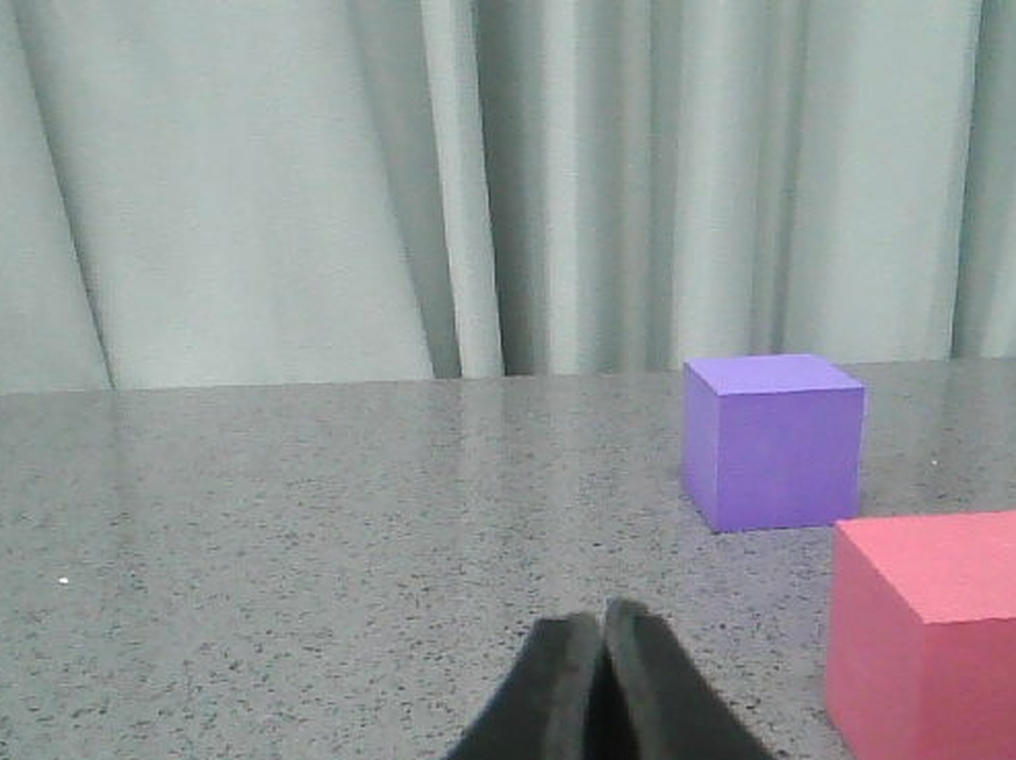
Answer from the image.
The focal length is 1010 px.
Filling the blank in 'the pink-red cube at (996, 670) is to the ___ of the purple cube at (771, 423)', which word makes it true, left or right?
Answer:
right
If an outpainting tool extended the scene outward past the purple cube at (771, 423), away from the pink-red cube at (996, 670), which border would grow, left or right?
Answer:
left
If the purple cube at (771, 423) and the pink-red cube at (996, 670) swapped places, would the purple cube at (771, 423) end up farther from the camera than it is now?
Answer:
no
